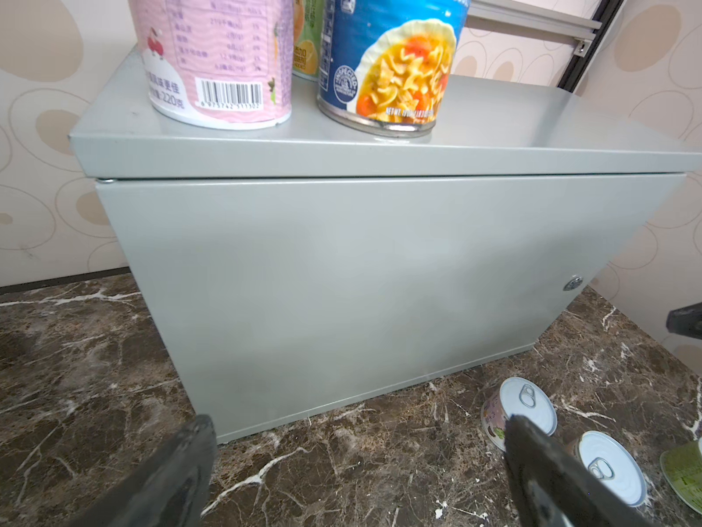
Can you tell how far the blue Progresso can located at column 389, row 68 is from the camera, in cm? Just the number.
15.4
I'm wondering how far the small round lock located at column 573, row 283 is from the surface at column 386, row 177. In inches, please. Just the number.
14.3
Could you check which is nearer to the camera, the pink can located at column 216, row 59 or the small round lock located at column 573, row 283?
pink can
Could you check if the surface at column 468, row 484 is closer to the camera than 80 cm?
yes
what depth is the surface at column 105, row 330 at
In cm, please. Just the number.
44.4
